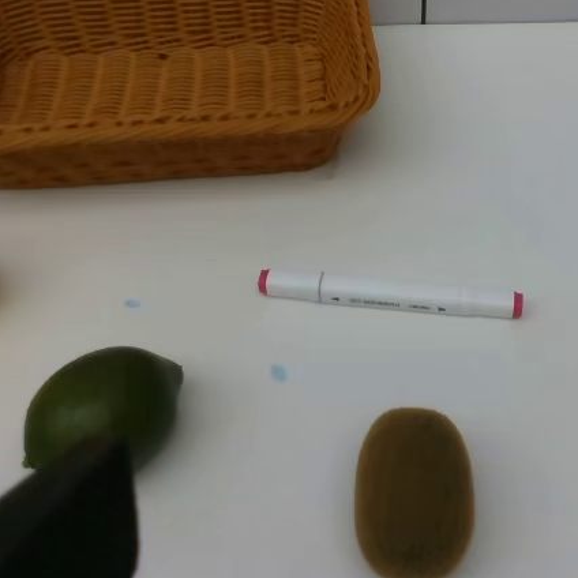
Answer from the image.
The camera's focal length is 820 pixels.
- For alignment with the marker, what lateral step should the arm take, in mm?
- left 5 millimetres
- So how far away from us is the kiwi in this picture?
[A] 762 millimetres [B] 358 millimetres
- [B]
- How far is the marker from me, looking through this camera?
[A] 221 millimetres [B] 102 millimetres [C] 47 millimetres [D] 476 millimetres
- [D]
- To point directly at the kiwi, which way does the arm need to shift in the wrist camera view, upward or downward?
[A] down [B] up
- [A]
